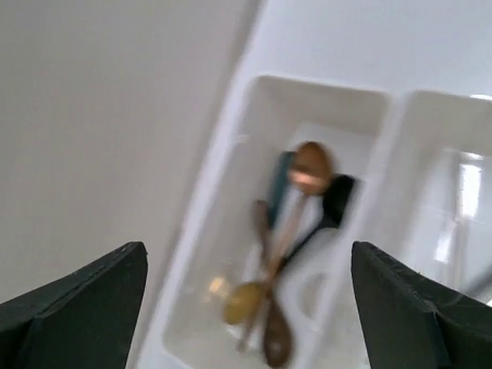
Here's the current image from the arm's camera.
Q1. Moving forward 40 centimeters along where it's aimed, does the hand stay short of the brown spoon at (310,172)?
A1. No

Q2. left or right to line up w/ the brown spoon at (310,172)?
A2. That's right.

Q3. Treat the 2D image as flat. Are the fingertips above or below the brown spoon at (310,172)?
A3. In the 2D image, the fingertips are below the brown spoon at (310,172).

